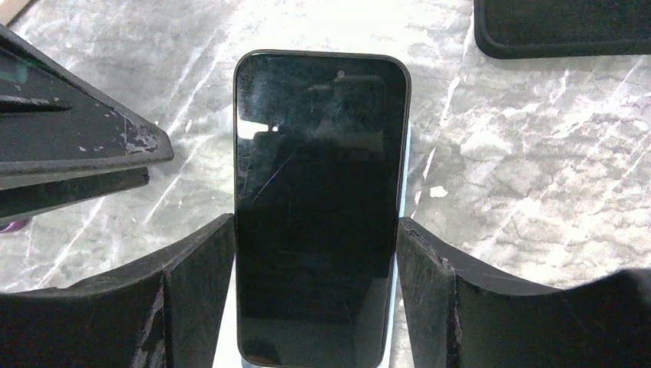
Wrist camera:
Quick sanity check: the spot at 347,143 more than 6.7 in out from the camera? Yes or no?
No
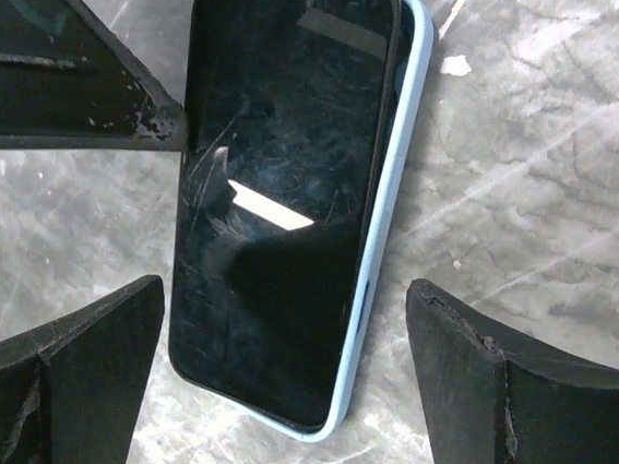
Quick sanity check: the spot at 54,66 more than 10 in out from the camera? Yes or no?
No
